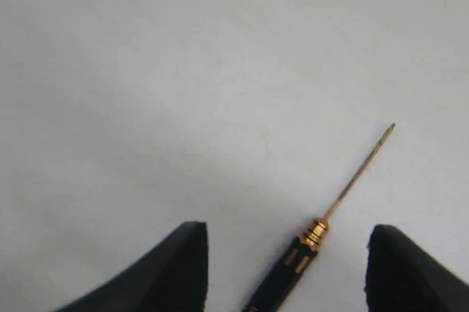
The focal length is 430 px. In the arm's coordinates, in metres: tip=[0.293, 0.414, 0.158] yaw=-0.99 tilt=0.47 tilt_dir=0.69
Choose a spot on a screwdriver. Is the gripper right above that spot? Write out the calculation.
Screwdriver: pixel (303, 253)
Going straight down, the gripper lands at: (295, 222)
Gap right in the image ≈ 0.005 m
Gap up in the image ≈ -0.020 m
Image right, in the arm's axes = (cos(yaw), sin(yaw)) = (cos(-0.99), sin(-0.99)) = (0.549, -0.836)
Image up, in the arm's axes = (-sin(yaw), cos(yaw)) = (0.836, 0.549)
Move = gap right × image right + gap up × image up = 0.005 × (0.549, -0.836) + (-0.020) × (0.836, 0.549) = (-0.014, -0.015) m
Goal = tip + move = (0.293, 0.414) + (-0.014, -0.015) = (0.279, 0.399) m
Distance to move = √((-0.014)² + (-0.015)²) = 0.021 m
Lined up (within 0.02 m)? 0.021 ≥ 0.02, so no
